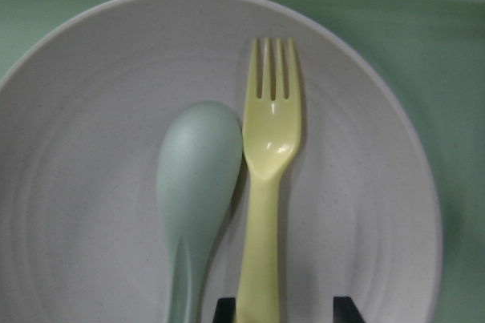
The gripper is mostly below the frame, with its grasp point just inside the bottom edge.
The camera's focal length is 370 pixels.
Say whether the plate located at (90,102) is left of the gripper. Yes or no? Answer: yes
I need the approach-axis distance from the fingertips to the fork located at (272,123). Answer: 0.8 cm
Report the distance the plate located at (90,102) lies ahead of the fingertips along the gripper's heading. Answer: 1.6 cm
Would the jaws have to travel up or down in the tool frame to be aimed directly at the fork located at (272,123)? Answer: up
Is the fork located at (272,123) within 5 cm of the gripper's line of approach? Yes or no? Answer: no
